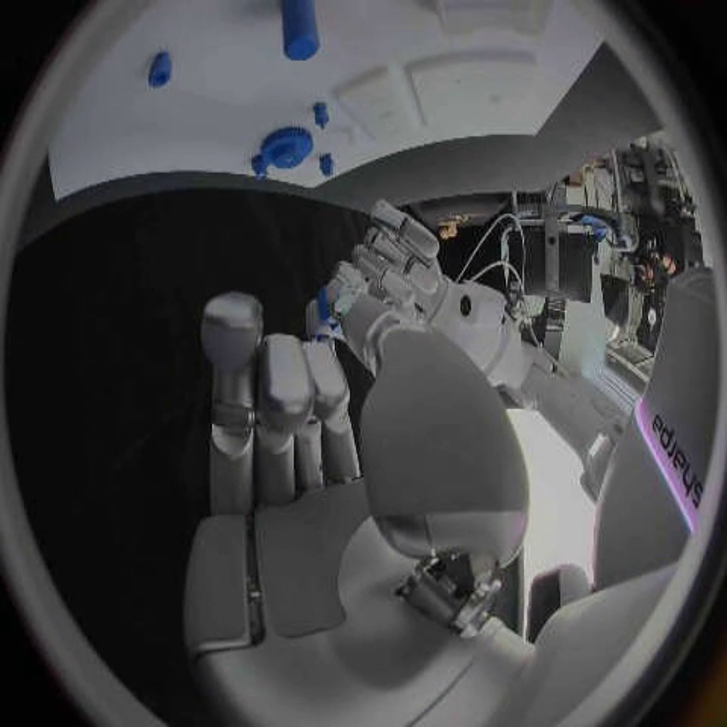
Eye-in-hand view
[request] Not the pixel distance, the real one: how far is the surface at (371, 134) from the surface at (320, 137)?
[reply] approx. 2.5 inches
[request] What's the range from the camera to the surface at (232, 165)?
[reply] approx. 7.1 inches
[request] Give me the range from the camera to the surface at (299, 152).
[reply] approx. 7.4 inches
[request] From this vantage point, how far off is the surface at (320, 137)?
[reply] approx. 7.4 inches
[request] Depth of the surface at (264, 150) from the viewer?
[reply] approx. 6.7 inches
[request] Find out if the surface at (371, 134) is farther than 5 inches from the camera
Return a boolean.
[reply] true
